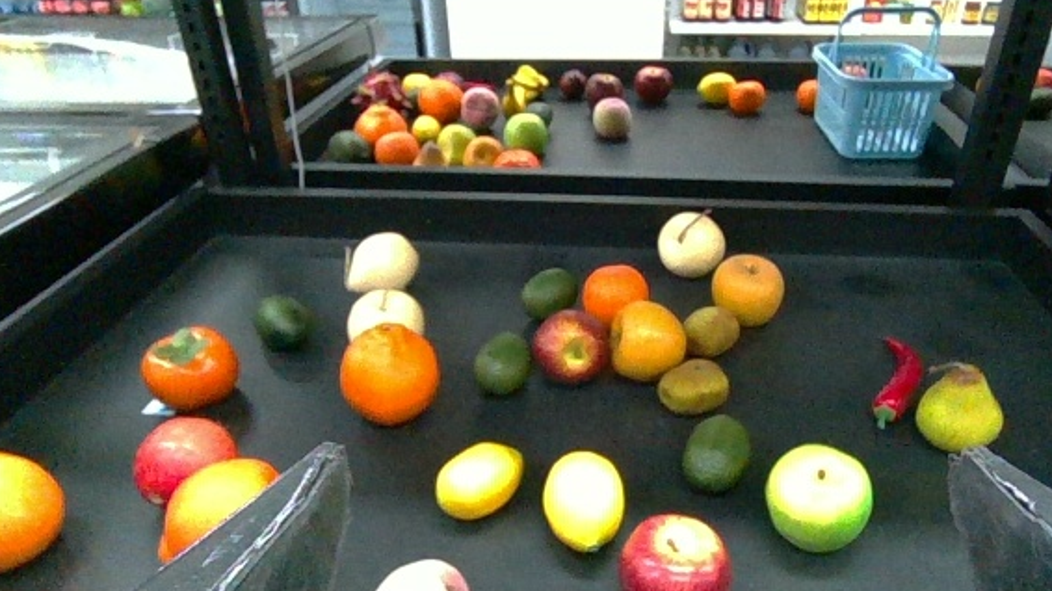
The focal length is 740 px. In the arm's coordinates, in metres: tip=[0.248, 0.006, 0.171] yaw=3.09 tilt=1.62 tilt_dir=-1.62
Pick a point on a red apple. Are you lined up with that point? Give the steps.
Red apple: at (677, 567)
Going straight down, the gripper lands: below the picture
Error right in the picture ≈ 0.046 m
Error up in the picture ≈ 0.296 m
Picture right, in the arm's axes = (cos(yaw), sin(yaw)) = (cos(3.09), sin(3.09)) = (-0.999, 0.052)
Picture up, in the arm's axes = (-sin(yaw), cos(yaw)) = (-0.052, -0.999)
Move = error right · picture right + error up · picture up = 0.046 · (-0.999, 0.052) + 0.296 · (-0.052, -0.999) = (-0.061, -0.293) m
Target = tip + move = (0.248, 0.006) + (-0.061, -0.293) = (0.187, -0.287) m
Distance to move = √((-0.061)² + (-0.293)²) = 0.299 m
Lined up (within 0.02 m)? 0.299 ≥ 0.02, so no
